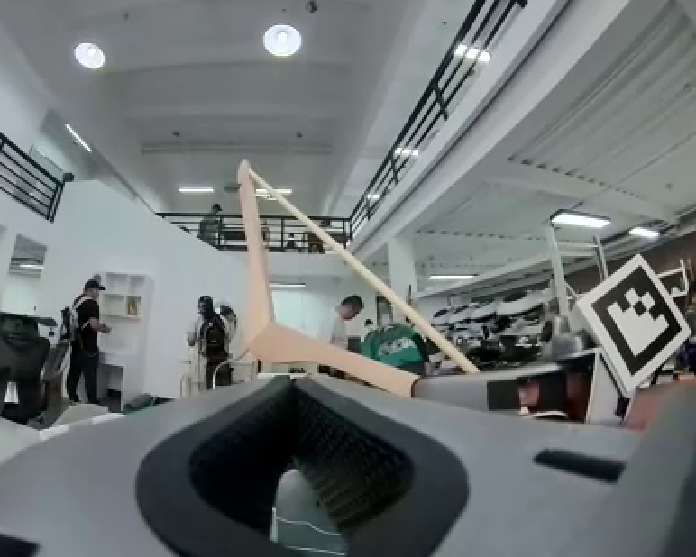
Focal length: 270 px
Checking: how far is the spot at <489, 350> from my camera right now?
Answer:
2.18 m.
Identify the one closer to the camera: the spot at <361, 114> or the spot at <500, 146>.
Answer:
The spot at <500, 146>.
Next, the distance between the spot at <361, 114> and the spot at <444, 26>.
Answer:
2.22 m.
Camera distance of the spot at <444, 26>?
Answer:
3.55 m.
